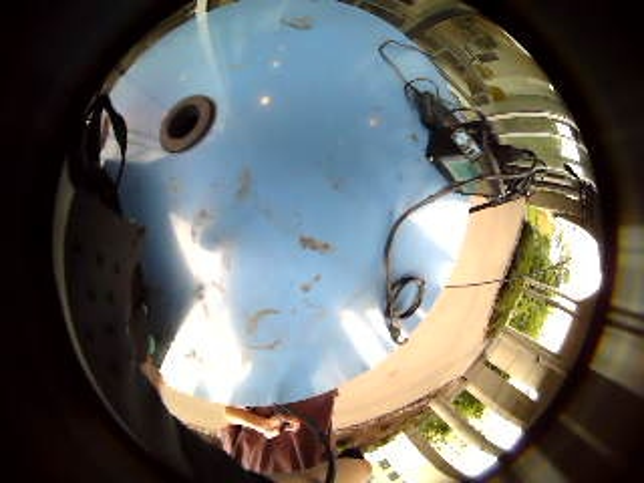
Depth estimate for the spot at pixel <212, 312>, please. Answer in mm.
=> Around 149 mm.
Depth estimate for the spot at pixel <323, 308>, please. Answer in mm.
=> Around 197 mm.
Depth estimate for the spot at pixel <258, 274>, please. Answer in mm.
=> Around 159 mm.
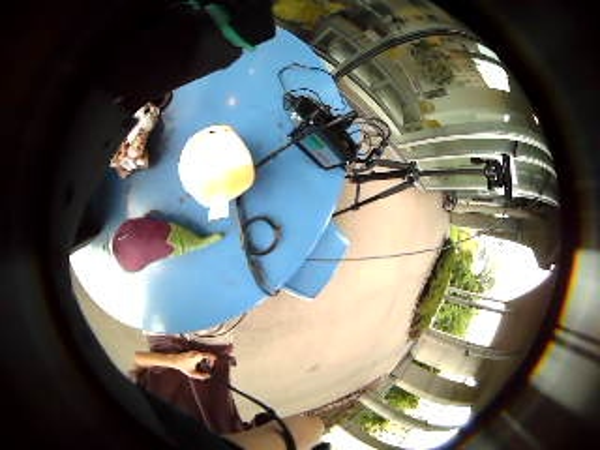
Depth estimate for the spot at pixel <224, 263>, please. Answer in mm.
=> Around 263 mm.
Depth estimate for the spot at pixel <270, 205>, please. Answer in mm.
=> Around 303 mm.
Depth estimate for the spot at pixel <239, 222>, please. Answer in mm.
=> Around 267 mm.
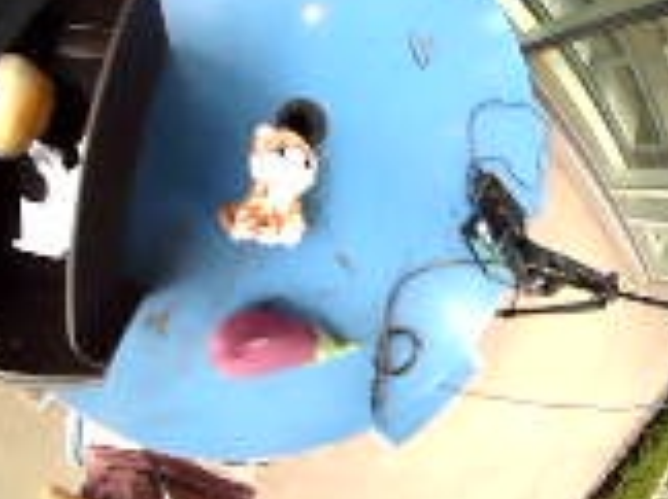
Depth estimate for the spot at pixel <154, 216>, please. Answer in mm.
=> Around 362 mm.
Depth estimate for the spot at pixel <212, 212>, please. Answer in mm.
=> Around 389 mm.
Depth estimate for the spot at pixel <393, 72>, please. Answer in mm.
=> Around 433 mm.
